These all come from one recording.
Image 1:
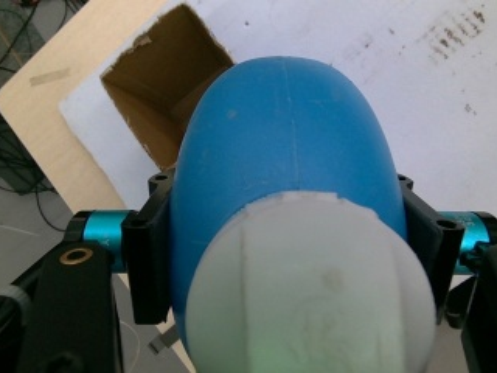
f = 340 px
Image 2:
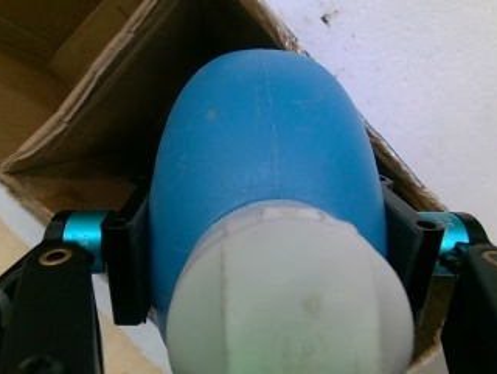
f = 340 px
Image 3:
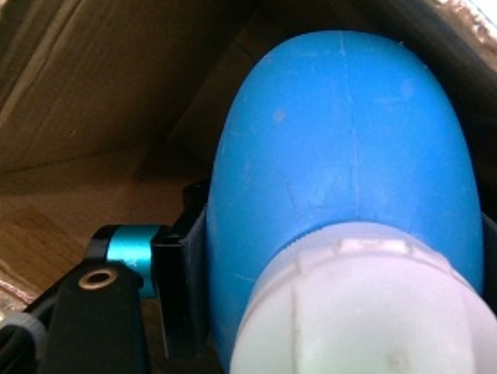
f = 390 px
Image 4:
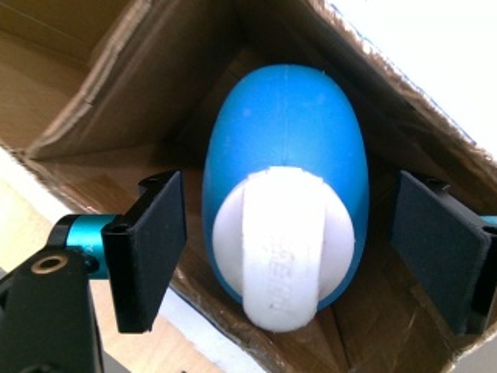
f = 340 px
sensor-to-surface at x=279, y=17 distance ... 13.9 cm.
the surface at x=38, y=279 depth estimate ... 6.2 cm.
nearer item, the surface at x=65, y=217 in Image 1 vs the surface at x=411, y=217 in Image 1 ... The surface at x=411, y=217 in Image 1.
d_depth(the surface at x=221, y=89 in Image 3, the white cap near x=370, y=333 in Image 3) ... 17.8 cm.
